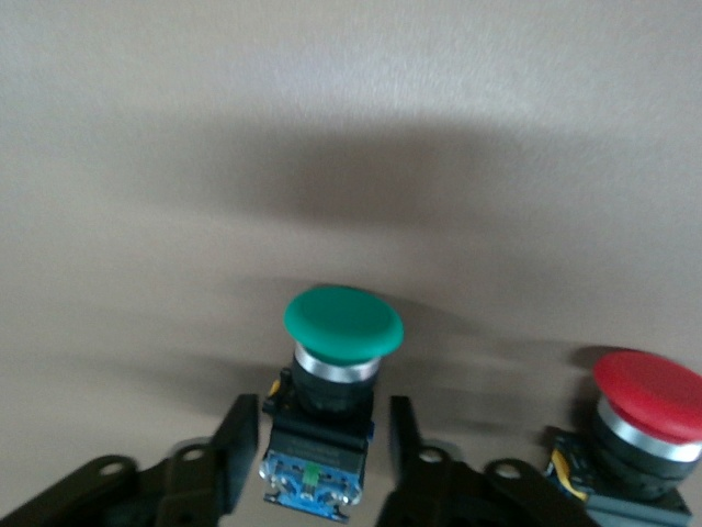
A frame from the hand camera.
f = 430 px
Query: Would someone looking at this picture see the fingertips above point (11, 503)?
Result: Yes
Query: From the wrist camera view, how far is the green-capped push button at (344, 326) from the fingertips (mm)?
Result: About 52 mm
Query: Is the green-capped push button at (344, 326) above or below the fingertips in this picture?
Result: Above
